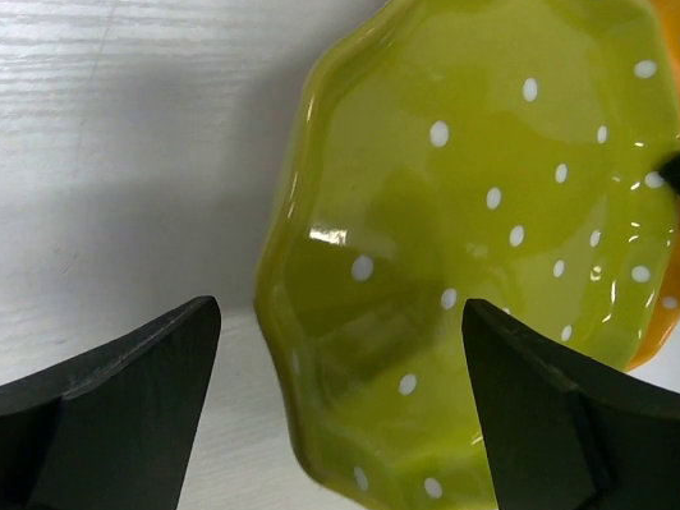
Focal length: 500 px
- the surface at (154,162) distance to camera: 6.2 inches
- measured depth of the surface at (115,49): 5.7 inches
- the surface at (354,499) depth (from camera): 5.7 inches
